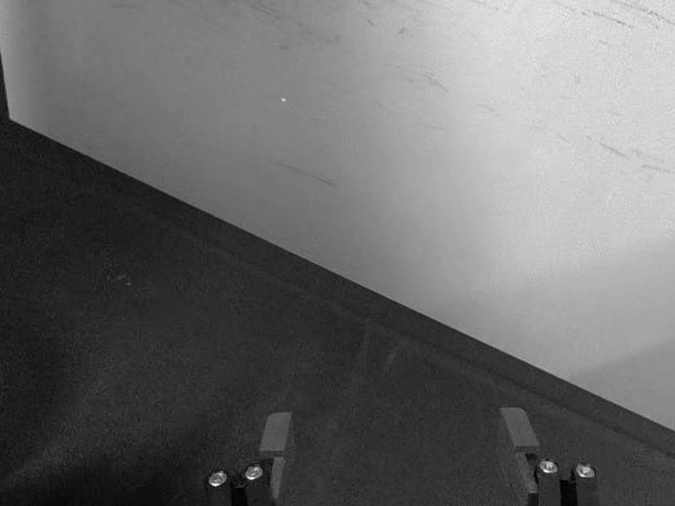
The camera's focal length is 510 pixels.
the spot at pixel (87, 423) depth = 10.3 inches.
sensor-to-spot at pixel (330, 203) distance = 29.0 inches.
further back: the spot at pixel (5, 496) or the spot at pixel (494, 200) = The spot at pixel (494, 200).
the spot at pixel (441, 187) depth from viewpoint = 26.4 inches.
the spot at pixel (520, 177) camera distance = 24.7 inches.
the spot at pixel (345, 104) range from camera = 26.5 inches.
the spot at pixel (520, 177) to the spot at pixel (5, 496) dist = 22.9 inches.
